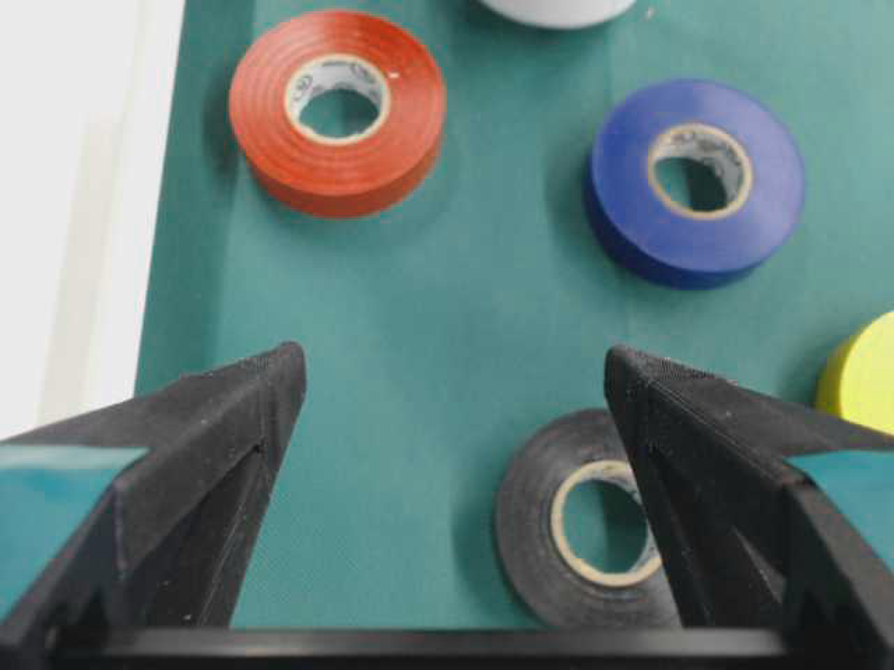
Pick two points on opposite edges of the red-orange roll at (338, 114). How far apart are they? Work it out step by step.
Actual span ≈ 7.2 cm
Endpoints: (231, 114), (443, 114)
Span in pixels = 443 - 231 = 212 px
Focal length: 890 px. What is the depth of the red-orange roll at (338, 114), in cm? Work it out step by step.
Depth = focal length * actual span / span in pixels = 890 * 7.2 / 212 = 30.2 cm
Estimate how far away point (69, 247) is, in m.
0.303
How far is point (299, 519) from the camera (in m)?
0.278
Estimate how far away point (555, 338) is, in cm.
30.2
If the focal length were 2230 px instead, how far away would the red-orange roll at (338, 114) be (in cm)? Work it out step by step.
Depth = focal length * actual span / span in pixels = 2230 * 7.2 / 212 = 75.7 cm
